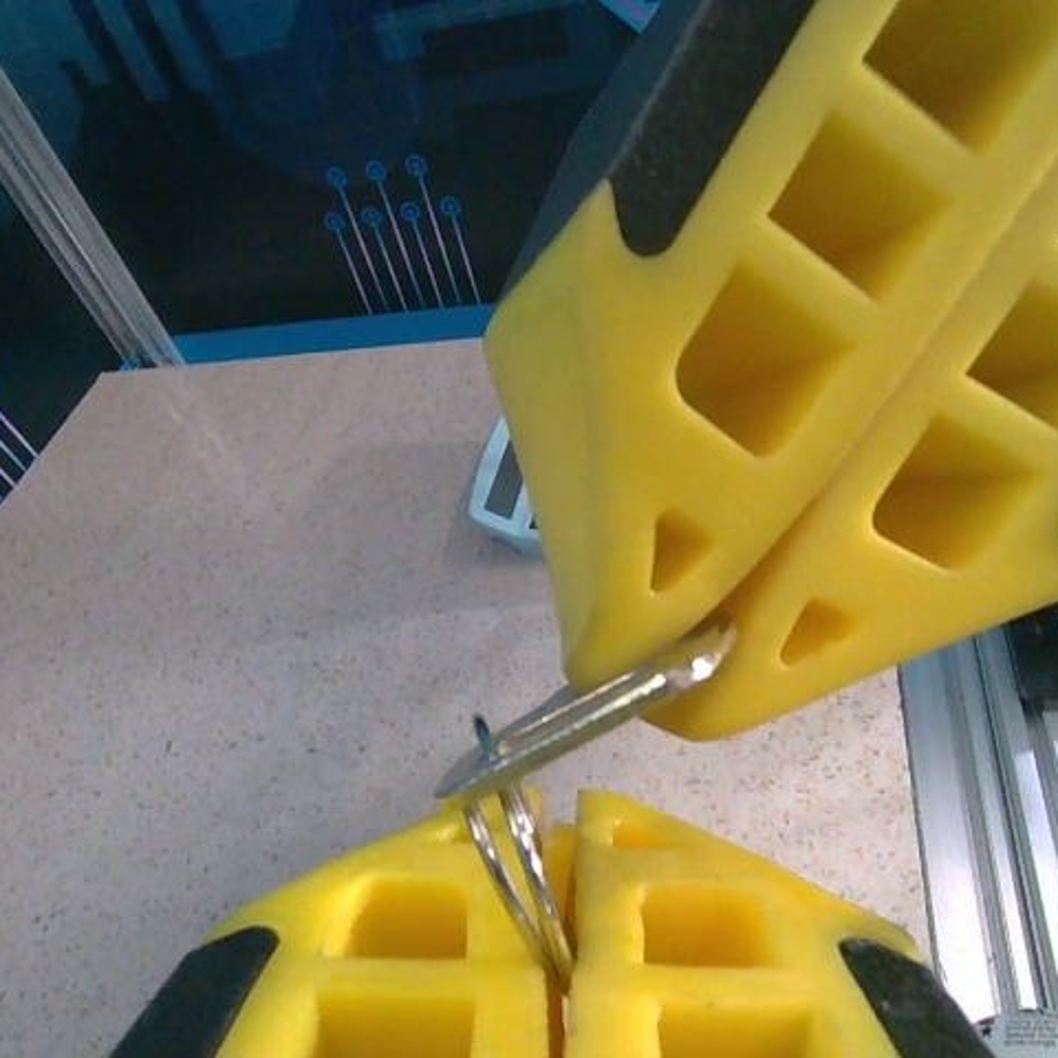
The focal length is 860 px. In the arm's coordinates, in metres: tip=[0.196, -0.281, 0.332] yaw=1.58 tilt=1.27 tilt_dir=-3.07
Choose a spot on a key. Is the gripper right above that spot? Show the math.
Key: pixel (565, 721)
Where the gripper would land: (553, 843)
Error right in the picture ≈ 0.007 m
Error up in the picture ≈ -0.004 m
Picture right, in the arm's axes = (cos(yaw), sin(yaw)) = (cos(1.58), sin(1.58)) = (-0.009, 1.000)
Picture up, in the arm's axes = (-sin(yaw), cos(yaw)) = (-1.000, -0.009)
Move = error right × picture right + error up × picture up = 0.007 × (-0.009, 1.000) + (-0.004) × (-1.000, -0.009) = (0.004, 0.007) m
Goal = tip + move = (0.196, -0.281) + (0.004, 0.007) = (0.200, -0.274) m
Length of the move = √(0.004² + 0.007²) = 0.008 m
Lined up (within 0.02 m)? 0.008 < 0.02, so yes
